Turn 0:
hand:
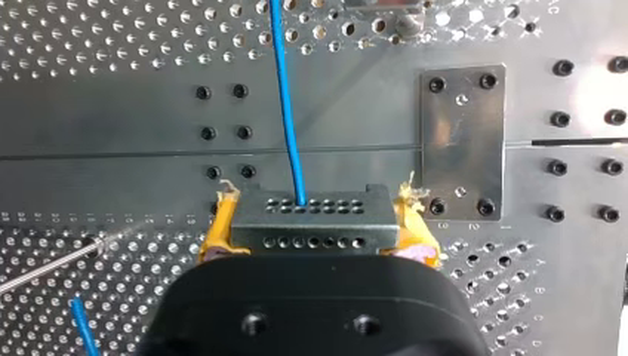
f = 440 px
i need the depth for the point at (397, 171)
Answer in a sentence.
From the viewpoint of this photo, the point at (397, 171) is 31.1 centimetres away.

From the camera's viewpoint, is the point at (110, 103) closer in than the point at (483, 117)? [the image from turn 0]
No.

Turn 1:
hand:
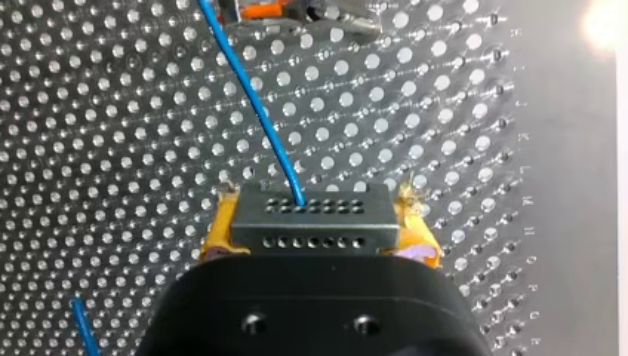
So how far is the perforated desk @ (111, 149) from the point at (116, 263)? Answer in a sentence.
The distance from the perforated desk @ (111, 149) to the point at (116, 263) is 10.2 centimetres.

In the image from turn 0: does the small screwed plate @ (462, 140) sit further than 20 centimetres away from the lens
Yes.

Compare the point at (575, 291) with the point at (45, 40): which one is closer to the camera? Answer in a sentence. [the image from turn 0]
When the point at (575, 291) and the point at (45, 40) are compared by distance to the camera, the closer is the point at (575, 291).

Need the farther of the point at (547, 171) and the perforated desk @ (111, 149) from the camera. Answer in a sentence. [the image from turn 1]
From the camera's viewpoint, the farther of the point at (547, 171) and the perforated desk @ (111, 149) is the perforated desk @ (111, 149).

